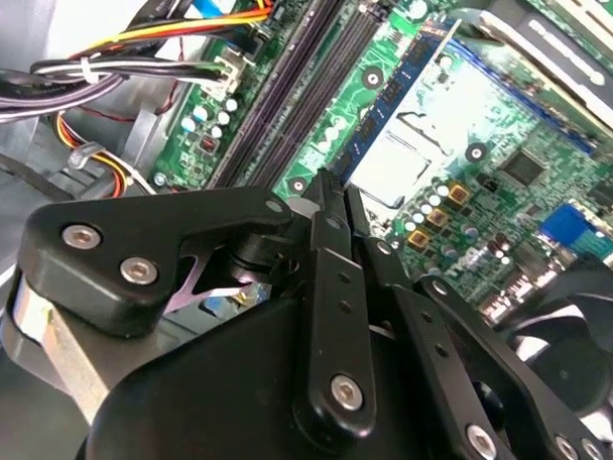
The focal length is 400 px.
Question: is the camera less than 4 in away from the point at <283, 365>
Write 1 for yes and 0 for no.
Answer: 1

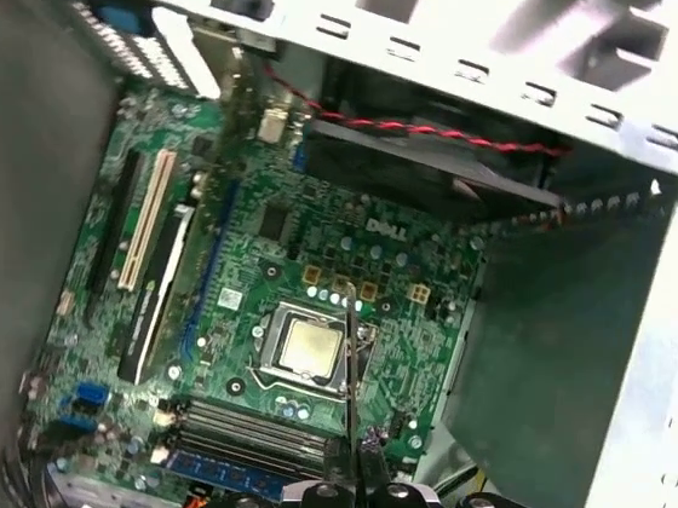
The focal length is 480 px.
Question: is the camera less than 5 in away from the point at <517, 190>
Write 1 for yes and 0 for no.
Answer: 0

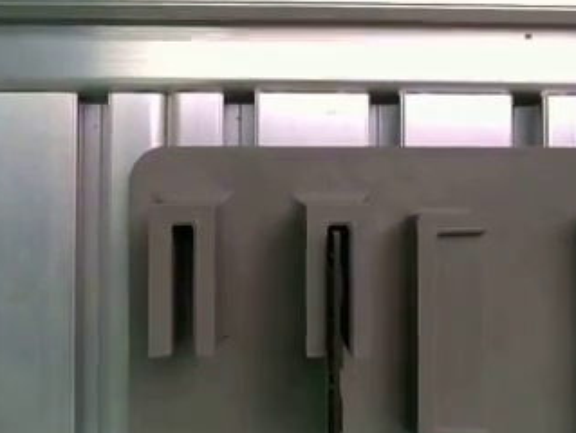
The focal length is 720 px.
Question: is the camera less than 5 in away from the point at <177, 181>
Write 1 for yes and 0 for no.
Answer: 0

